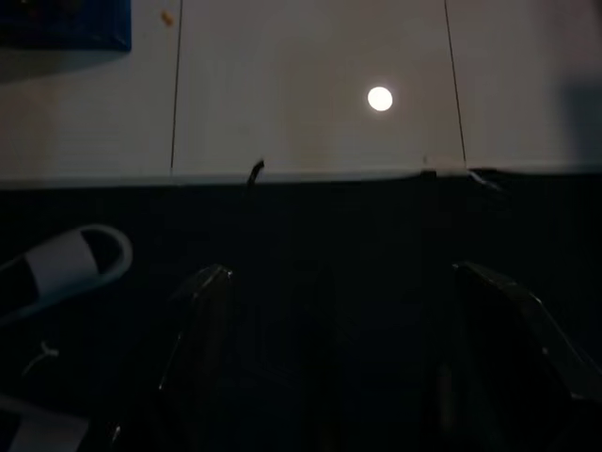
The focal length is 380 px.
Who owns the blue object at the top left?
Can't tell from the photo.
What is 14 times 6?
14 times 6 is 84.
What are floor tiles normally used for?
Covering floors.
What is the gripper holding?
Nothing that can be seen.
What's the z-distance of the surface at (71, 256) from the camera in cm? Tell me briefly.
Relative to the camera, the surface at (71, 256) sits at a depth of 55.5 cm.
